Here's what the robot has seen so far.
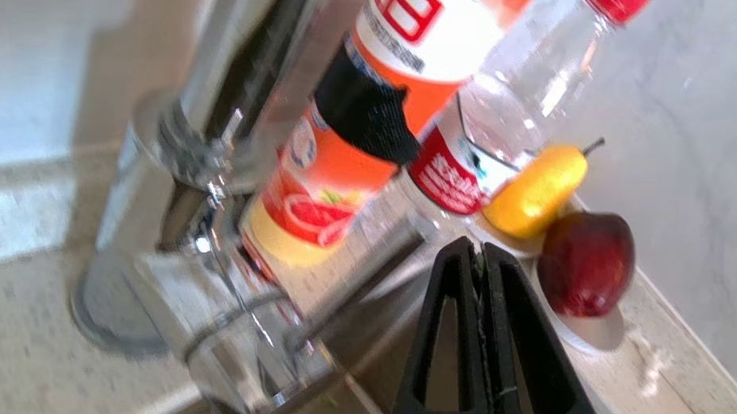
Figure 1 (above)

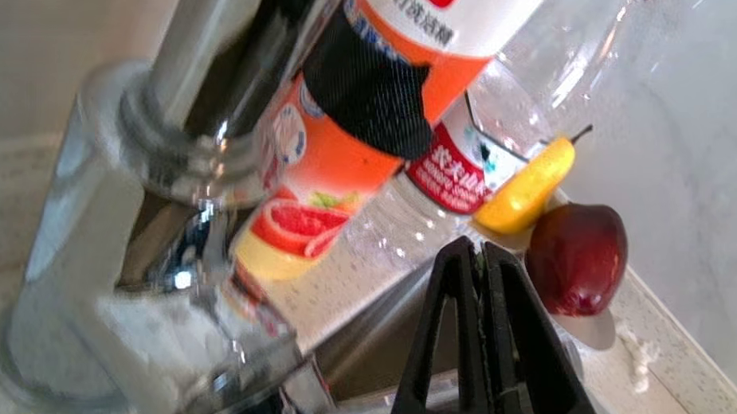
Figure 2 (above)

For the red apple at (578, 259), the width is 7 centimeters.
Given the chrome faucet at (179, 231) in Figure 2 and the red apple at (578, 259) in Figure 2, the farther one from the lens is the red apple.
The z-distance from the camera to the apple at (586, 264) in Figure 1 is 39 centimeters.
